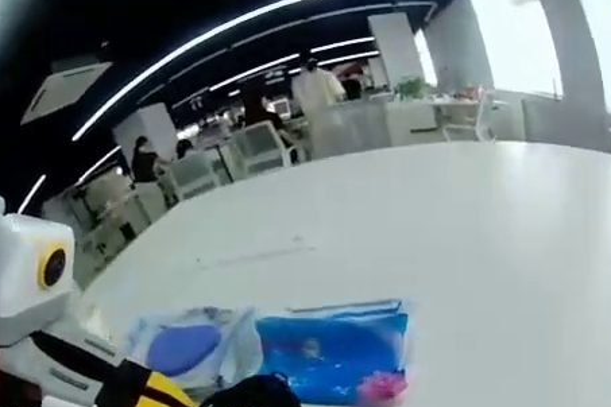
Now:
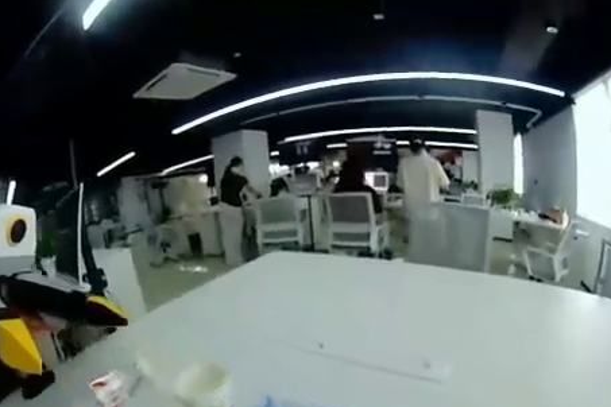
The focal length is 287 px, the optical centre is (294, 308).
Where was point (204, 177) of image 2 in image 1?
[118, 169]
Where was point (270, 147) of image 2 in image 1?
[170, 115]
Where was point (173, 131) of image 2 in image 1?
[73, 138]
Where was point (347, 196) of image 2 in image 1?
[248, 130]
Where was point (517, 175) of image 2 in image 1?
[426, 68]
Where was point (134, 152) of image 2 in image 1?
[44, 175]
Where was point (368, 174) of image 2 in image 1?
[269, 106]
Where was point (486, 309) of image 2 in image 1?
[375, 174]
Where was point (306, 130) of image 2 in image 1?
[201, 86]
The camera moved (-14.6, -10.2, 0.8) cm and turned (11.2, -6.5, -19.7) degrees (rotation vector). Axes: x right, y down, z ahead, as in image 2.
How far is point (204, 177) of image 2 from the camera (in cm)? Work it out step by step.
Same point in image 1: (118, 169)
Lens distortion: too large to triangulate
Estimated depth ≈ 495.2 cm
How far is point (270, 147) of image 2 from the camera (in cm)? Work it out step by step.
Same point in image 1: (170, 115)
Lens distortion: too large to triangulate
Estimated depth ≈ 523.4 cm
